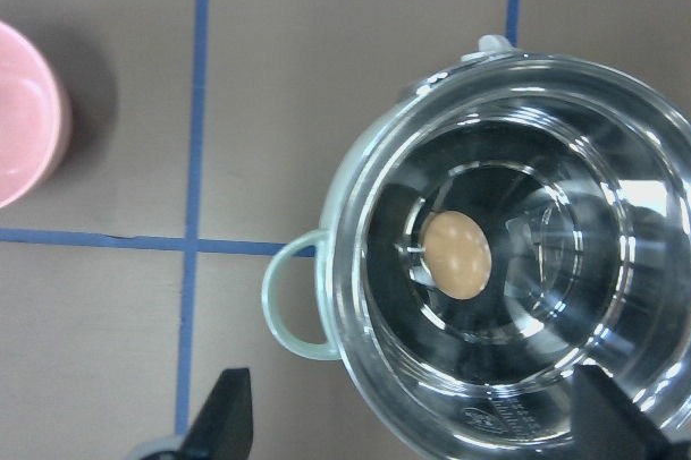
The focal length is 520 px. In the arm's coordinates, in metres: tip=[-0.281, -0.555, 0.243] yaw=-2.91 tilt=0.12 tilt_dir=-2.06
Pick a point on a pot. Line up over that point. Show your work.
Pot: at (355, 307)
Going straight down, the gripper lands at: (371, 291)
Error right in the image ≈ -0.010 m
Error up in the image ≈ -0.007 m
Image right, in the arm's axes = (cos(yaw), sin(yaw)) = (cos(-2.91), sin(-2.91)) = (-0.973, -0.230)
Image up, in the arm's axes = (-sin(yaw), cos(yaw)) = (0.230, -0.973)
Move = error right * image right + error up * image up = -0.010 * (-0.973, -0.230) + (-0.007) * (0.230, -0.973) = (0.008, 0.009) m
Goal = tip + move = (-0.281, -0.555) + (0.008, 0.009) = (-0.273, -0.546) m
Length of the move = sqrt(0.008^2 + 0.009^2) = 0.012 m
Lined up already (within 0.02 m)? 0.012 < 0.02, so yes
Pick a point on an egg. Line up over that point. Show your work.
Egg: at (456, 254)
Going straight down, the gripper lands at: (371, 291)
Error right in the image ≈ 0.058 m
Error up in the image ≈ 0.013 m
Image right, in the arm's axes = (cos(yaw), sin(yaw)) = (cos(-2.91), sin(-2.91)) = (-0.973, -0.230)
Image up, in the arm's axes = (-sin(yaw), cos(yaw)) = (0.230, -0.973)
Move = error right * image right + error up * image up = 0.058 * (-0.973, -0.230) + 0.013 * (0.230, -0.973) = (-0.053, -0.026) m
Goal = tip + move = (-0.281, -0.555) + (-0.053, -0.026) = (-0.334, -0.581) m
Length of the move = sqrt((-0.053)^2 + (-0.026)^2) = 0.059 m
Lined up already (within 0.02 m)? 0.059 >= 0.02, so no
